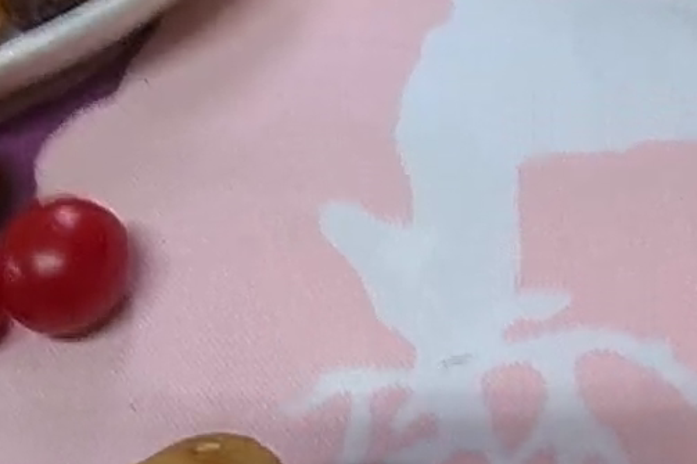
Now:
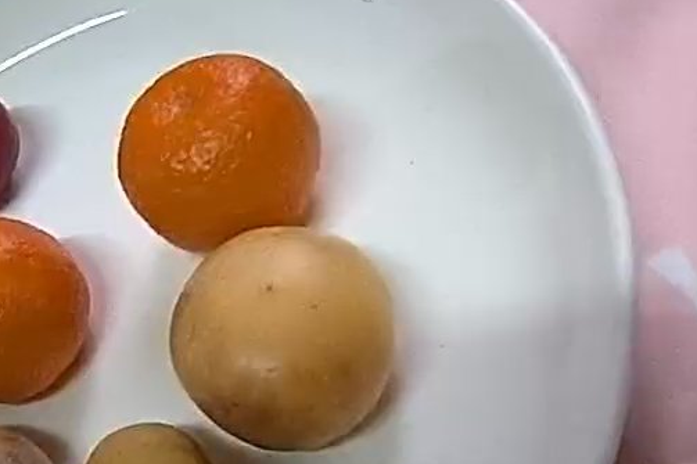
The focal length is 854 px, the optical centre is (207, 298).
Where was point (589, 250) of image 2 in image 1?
out of view
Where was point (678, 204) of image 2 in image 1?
out of view
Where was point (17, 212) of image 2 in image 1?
out of view
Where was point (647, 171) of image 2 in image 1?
out of view
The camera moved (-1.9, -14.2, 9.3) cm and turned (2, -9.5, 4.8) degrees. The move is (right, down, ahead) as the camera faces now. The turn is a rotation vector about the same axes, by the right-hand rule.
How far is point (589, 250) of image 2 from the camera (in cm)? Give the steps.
In image 1: out of view, so can't triangulate
Depth: about 14.8 cm
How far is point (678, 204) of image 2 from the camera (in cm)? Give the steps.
In image 1: out of view, so can't triangulate
Depth: about 16.9 cm
